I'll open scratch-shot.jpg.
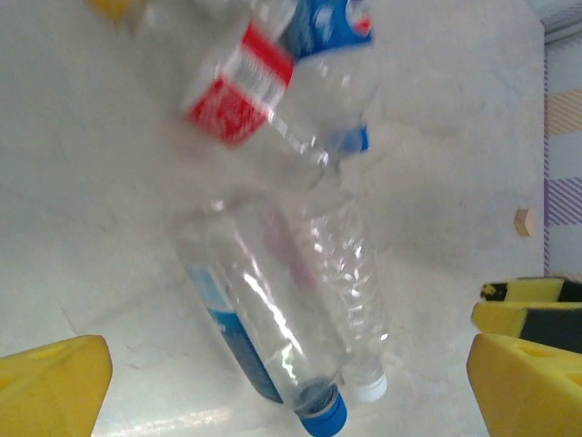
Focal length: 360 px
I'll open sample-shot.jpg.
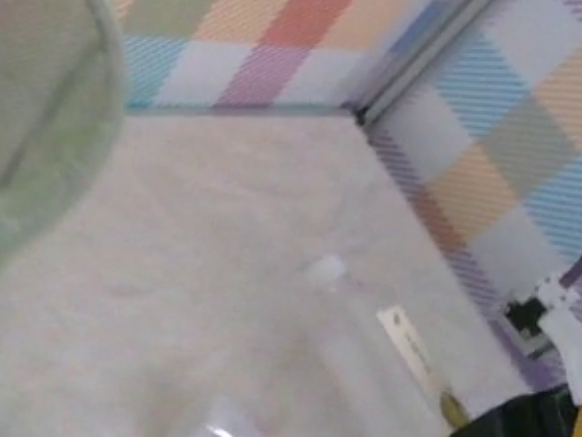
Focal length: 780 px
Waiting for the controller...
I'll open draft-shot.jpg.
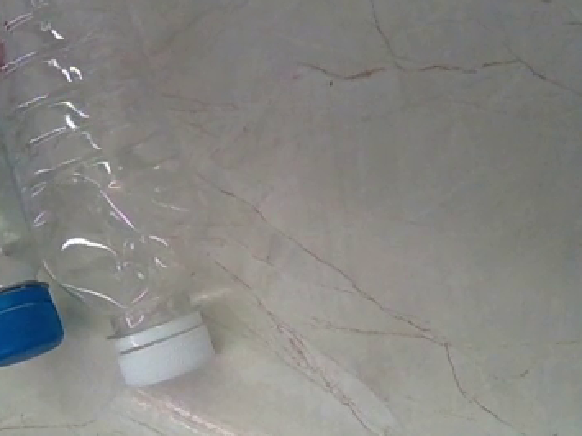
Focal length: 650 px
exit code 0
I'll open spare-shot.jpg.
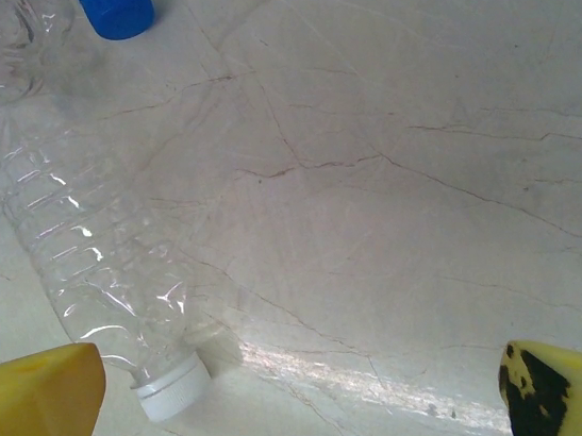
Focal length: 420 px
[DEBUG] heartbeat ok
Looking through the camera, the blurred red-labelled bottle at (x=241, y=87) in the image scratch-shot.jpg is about 17 centimetres away.
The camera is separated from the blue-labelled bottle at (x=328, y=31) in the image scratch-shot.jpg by 22 centimetres.
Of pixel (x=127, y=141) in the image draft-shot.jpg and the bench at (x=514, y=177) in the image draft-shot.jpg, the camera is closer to the bench at (x=514, y=177) in the image draft-shot.jpg.
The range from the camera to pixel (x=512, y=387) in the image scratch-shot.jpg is 8 centimetres.
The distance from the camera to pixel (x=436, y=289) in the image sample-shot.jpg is 85 centimetres.
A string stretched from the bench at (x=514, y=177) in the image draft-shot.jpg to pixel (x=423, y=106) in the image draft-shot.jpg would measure 3 centimetres.
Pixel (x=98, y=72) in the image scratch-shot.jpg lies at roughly 18 centimetres from the camera.
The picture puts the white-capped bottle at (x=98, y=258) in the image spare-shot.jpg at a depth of 18 centimetres.
